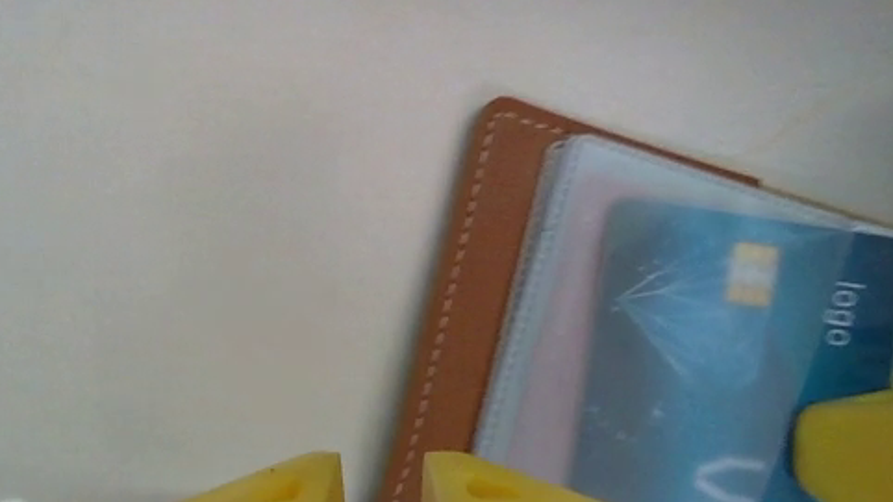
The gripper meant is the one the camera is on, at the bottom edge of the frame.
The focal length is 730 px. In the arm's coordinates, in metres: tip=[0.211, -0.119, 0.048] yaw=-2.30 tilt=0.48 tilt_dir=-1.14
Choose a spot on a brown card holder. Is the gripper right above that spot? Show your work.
Brown card holder: at (454, 330)
Going straight down, the gripper lands at: (341, 410)
Gap right in the picture ~ 0.021 m
Gap up in the picture ~ 0.013 m
Picture right, in the arm's axes = (cos(yaw), sin(yaw)) = (cos(-2.30), sin(-2.30)) = (-0.666, -0.746)
Picture up, in the arm's axes = (-sin(yaw), cos(yaw)) = (0.746, -0.666)
Move = gap right * picture right + gap up * picture up = 0.021 * (-0.666, -0.746) + 0.013 * (0.746, -0.666) = (-0.004, -0.024) m
New position = tip + move = (0.211, -0.119) + (-0.004, -0.024) = (0.207, -0.143) m
Length of the move = sqrt((-0.004)**2 + (-0.024)**2) = 0.024 m
Lined up (within 0.02 m)? 0.024 >= 0.02, so no
